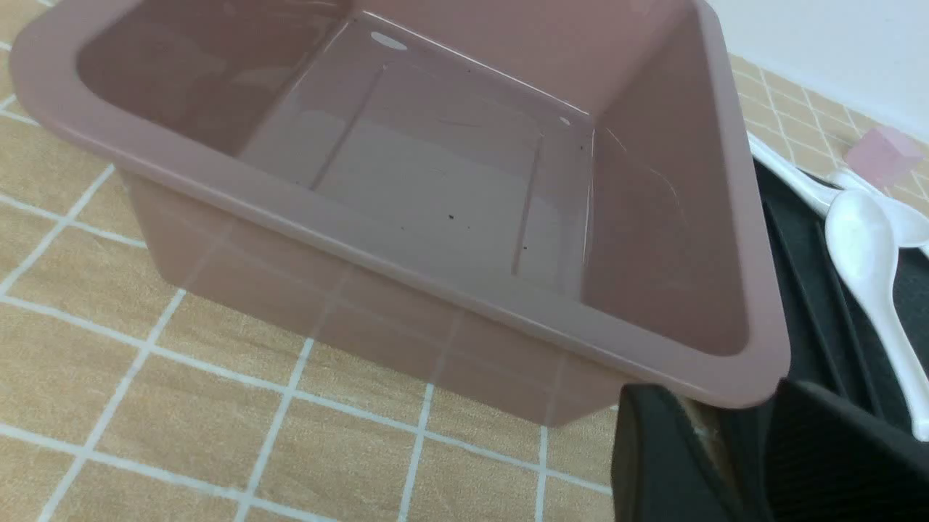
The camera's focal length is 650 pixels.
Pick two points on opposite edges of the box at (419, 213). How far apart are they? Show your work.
Actual size: about 20.5 cm
Endpoints: (136, 213), (762, 213)
Apparent size = 762 - 136 = 626 px
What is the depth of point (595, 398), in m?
0.215
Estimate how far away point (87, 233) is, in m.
0.232
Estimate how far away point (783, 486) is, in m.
0.109
